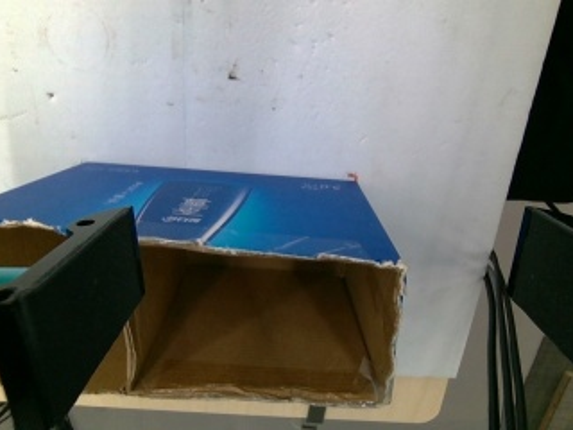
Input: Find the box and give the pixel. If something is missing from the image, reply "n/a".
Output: (269, 214)
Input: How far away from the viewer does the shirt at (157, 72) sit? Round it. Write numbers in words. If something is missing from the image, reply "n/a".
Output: n/a
